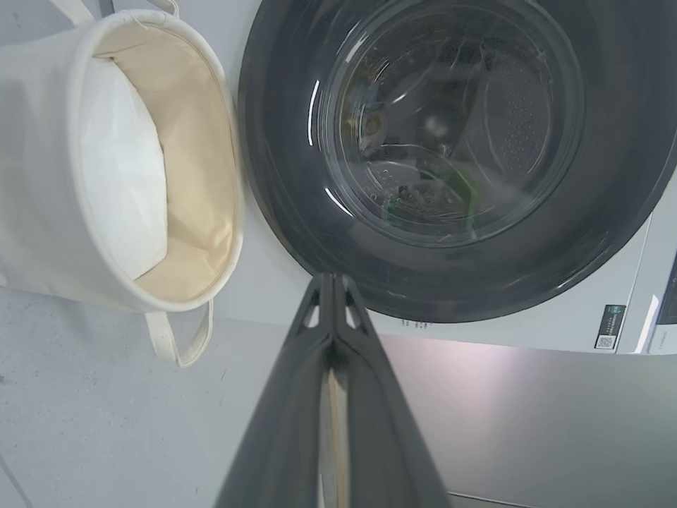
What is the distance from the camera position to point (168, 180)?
345 millimetres

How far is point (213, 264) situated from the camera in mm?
371

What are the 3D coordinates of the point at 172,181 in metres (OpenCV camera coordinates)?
(-0.167, -0.073, 0.347)

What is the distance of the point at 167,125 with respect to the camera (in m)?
0.319

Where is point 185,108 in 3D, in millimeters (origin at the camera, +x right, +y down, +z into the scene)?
(-140, -134, 312)

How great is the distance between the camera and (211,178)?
0.353 metres

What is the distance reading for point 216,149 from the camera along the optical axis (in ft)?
1.115

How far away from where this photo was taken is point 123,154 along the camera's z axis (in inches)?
11.36

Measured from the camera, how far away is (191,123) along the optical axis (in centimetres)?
32.2

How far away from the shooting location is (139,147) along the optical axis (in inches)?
11.96

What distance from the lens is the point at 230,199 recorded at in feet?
1.203
